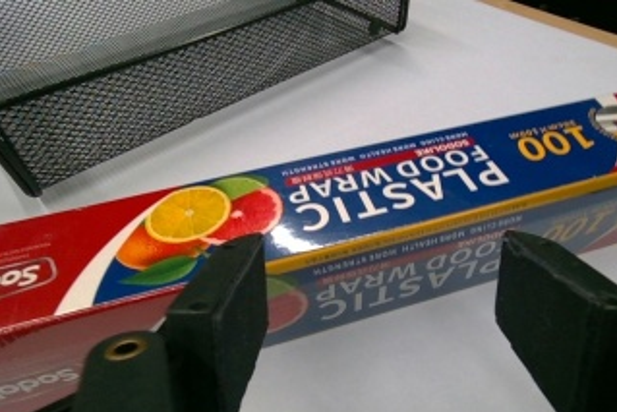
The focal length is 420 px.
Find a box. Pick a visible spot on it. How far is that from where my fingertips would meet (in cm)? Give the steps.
Where the fingertips would meet: pixel (378, 256), depth ≈ 11.2 cm
Box: pixel (383, 217), depth ≈ 15.7 cm
Forward = object depth − fingertip depth = 15.7 − 11.2 = 4.5 cm
Right of the fingertips ≈ 0.5 cm
Down from the fingertips ≈ -1.2 cm
Straight-line distance = √(forward² + right² + down²) = √(4.5² + 0.5² + (-1.2)²) = 4.7 cm
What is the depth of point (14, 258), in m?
0.144
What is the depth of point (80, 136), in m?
0.230
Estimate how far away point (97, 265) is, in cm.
14.3
